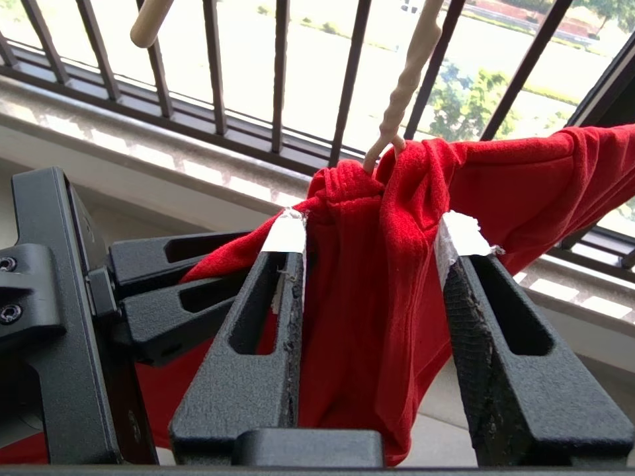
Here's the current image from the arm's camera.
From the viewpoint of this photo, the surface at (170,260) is 17 cm away.
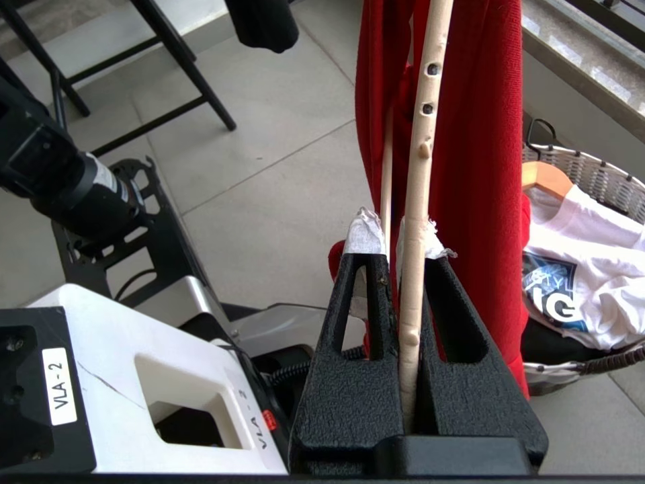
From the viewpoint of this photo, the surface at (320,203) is 112 cm away.
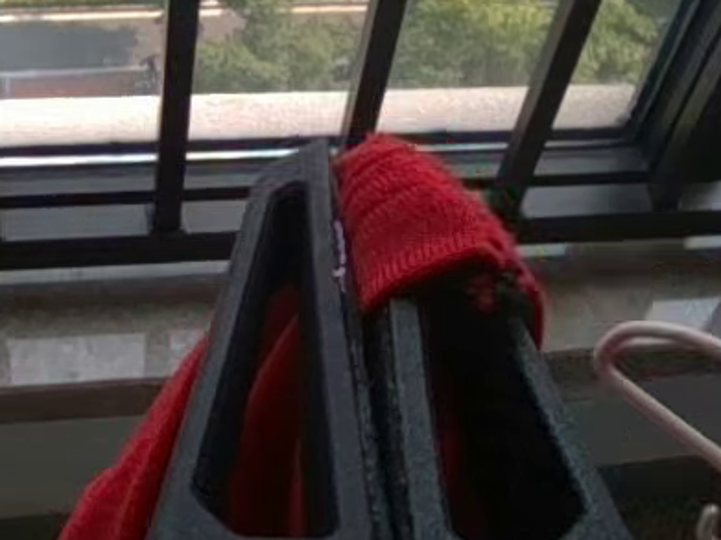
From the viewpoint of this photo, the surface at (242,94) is 83 cm away.
